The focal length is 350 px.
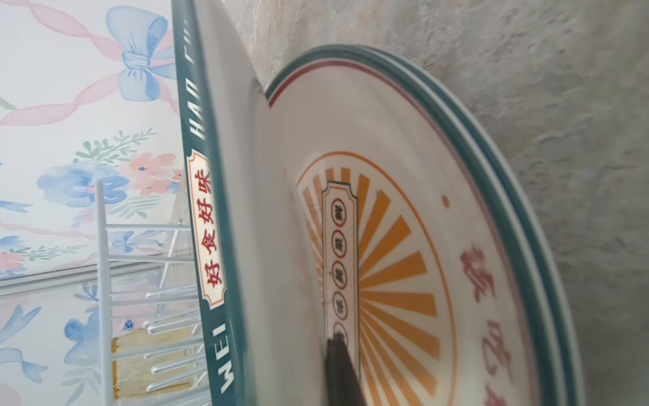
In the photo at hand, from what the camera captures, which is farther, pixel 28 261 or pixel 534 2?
pixel 28 261

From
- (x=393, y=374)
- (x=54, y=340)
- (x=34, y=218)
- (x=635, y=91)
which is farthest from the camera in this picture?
(x=54, y=340)

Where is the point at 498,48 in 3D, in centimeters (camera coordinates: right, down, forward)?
(5.4, -4.5, 10.6)

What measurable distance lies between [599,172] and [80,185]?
2.291 feet

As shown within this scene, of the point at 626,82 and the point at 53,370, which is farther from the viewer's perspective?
the point at 53,370

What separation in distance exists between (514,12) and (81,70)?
1.513 feet

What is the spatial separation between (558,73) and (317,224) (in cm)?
10.4

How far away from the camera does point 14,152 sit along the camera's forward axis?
470mm

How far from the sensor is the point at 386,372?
13.3 centimetres

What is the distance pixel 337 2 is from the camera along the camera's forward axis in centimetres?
17.1

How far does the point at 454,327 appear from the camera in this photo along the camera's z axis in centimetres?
10.5

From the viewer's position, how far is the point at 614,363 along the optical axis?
93 millimetres

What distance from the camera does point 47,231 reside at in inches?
26.81

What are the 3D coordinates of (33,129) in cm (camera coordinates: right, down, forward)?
(-39.4, -9.4, 44.3)

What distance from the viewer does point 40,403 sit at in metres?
0.770

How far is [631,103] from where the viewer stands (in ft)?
0.270

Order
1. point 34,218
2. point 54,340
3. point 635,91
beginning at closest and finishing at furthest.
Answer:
point 635,91, point 34,218, point 54,340

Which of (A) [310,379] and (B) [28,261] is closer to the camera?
(A) [310,379]

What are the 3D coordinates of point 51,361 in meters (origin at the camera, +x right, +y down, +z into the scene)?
(-0.624, 0.336, 0.804)

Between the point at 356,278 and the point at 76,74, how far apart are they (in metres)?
0.435

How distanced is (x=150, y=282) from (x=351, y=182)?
97.4 centimetres

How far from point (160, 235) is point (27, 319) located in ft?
1.128

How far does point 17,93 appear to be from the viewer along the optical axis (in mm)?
388
